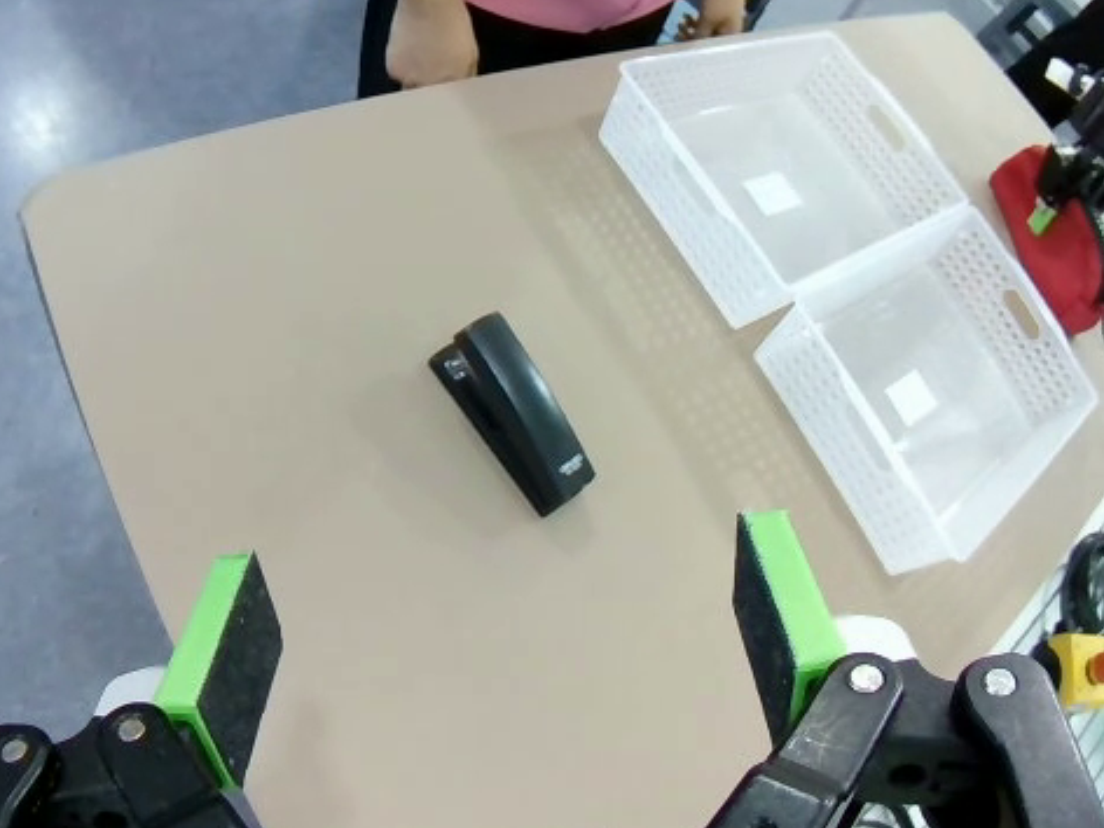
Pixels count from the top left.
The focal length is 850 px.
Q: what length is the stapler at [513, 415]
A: approximately 0.114 m
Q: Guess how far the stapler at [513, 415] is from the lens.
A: approximately 0.466 m
